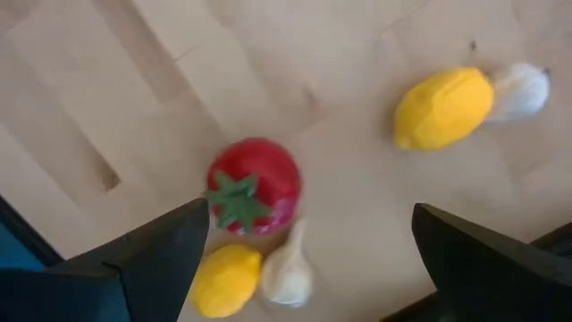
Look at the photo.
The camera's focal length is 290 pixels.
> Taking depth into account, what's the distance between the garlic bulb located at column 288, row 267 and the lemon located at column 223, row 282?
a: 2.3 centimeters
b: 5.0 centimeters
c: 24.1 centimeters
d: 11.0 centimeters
b: 5.0 centimeters
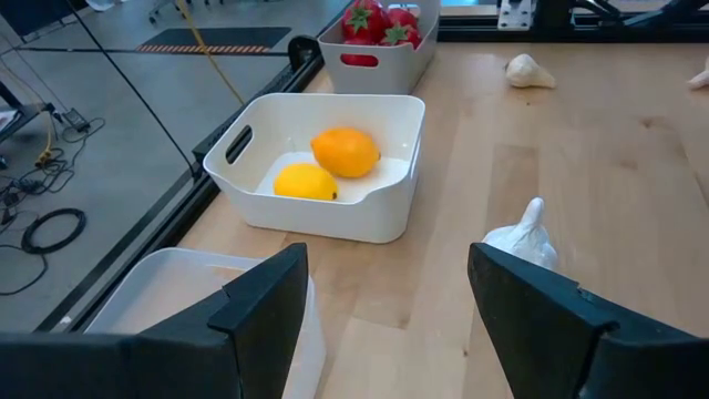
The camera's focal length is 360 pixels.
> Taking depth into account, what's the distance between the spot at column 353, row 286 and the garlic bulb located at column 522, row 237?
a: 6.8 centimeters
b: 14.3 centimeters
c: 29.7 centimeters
b: 14.3 centimeters
